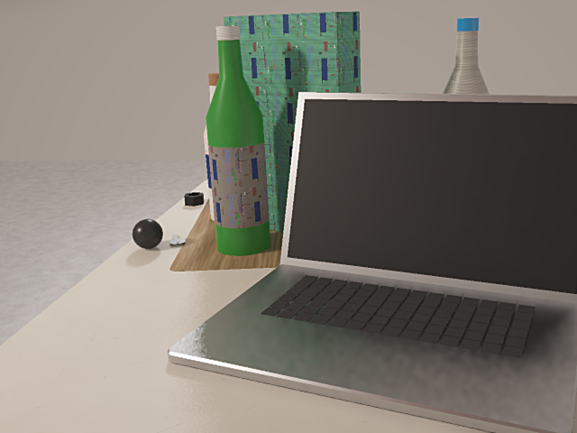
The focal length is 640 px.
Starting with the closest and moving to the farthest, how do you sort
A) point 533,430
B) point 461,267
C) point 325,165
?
1. point 533,430
2. point 461,267
3. point 325,165

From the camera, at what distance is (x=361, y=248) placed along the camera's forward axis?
2.499ft

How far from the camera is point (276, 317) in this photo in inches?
26.11

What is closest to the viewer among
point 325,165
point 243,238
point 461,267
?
point 461,267

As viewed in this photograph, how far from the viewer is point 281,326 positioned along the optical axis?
0.643m

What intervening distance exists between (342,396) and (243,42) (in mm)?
566

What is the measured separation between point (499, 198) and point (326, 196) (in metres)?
0.208

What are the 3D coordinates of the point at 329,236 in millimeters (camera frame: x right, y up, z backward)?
(50, -25, -781)

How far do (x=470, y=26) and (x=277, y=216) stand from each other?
0.384 m

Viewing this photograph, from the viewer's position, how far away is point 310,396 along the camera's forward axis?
21.27 inches

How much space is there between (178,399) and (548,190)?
434mm

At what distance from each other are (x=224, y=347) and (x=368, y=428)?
0.564ft

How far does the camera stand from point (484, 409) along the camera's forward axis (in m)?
0.485

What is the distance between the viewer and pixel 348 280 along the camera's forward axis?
74.4 cm

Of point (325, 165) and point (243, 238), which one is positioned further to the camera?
point (243, 238)

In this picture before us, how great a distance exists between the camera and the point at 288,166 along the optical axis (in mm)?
925

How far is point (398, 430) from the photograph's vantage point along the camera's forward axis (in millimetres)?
488

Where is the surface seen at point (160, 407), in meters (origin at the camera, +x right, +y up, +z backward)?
(-0.106, -0.159, -0.539)

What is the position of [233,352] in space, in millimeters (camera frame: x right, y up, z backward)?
(-51, -126, -597)

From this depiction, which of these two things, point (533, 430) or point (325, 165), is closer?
point (533, 430)

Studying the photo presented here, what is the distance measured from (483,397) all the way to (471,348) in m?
0.077

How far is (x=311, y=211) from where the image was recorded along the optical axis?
0.794 m
